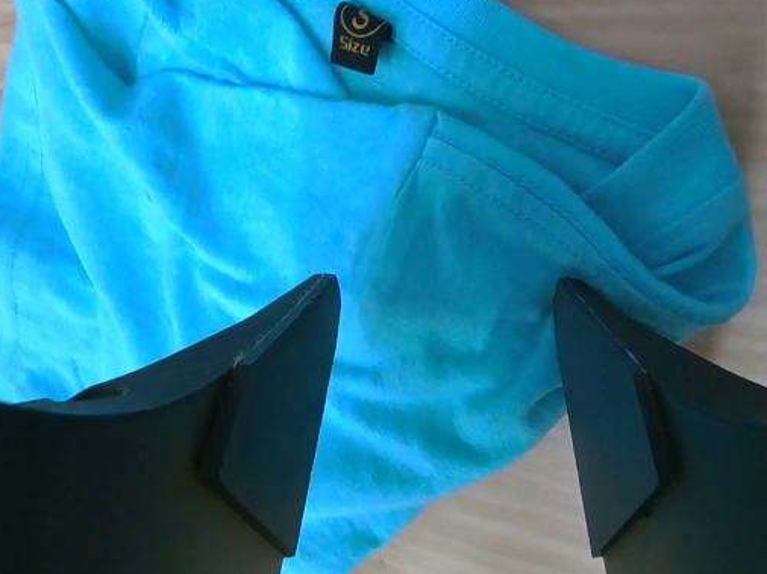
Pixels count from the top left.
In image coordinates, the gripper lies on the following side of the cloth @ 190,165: right.
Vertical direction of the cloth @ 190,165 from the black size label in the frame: down
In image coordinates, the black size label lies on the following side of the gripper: left.
